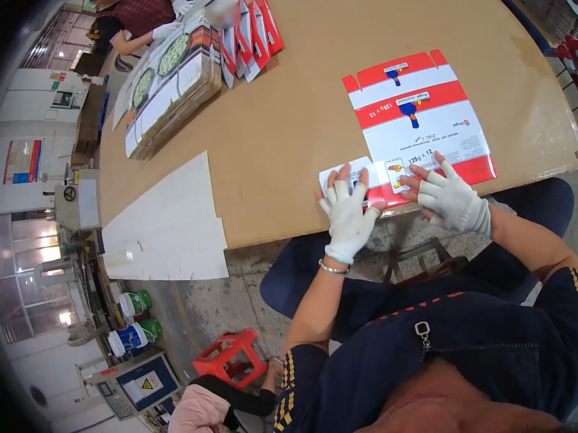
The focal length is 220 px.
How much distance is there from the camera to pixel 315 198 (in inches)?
17.74

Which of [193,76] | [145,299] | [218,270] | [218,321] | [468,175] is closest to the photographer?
[468,175]

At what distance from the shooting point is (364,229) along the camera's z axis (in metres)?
0.352

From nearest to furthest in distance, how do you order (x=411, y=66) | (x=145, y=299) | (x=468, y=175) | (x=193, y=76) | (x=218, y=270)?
(x=468, y=175) < (x=411, y=66) < (x=193, y=76) < (x=218, y=270) < (x=145, y=299)

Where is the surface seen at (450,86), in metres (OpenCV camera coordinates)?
(0.306, -0.259, 0.291)

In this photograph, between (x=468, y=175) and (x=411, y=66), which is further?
(x=411, y=66)

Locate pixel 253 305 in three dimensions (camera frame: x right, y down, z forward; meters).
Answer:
(-0.272, 0.653, 1.531)

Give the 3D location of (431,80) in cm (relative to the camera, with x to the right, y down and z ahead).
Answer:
(27.0, -27.2, 31.0)

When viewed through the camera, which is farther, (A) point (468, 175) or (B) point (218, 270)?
(B) point (218, 270)

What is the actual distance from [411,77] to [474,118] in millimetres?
149

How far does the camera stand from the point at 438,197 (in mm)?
301

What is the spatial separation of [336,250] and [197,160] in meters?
0.510

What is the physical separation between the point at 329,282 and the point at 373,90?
0.379 meters

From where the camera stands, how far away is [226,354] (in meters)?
1.277

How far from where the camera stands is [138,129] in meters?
0.633

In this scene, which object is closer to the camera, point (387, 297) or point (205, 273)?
point (387, 297)

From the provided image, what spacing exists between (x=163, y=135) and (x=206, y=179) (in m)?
0.279

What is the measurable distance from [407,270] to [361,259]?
256mm

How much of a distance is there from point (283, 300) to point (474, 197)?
438mm

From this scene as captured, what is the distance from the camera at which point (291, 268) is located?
1.827ft

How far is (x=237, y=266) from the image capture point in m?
1.583

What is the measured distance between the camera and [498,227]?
0.229 metres

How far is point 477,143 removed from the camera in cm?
27.7
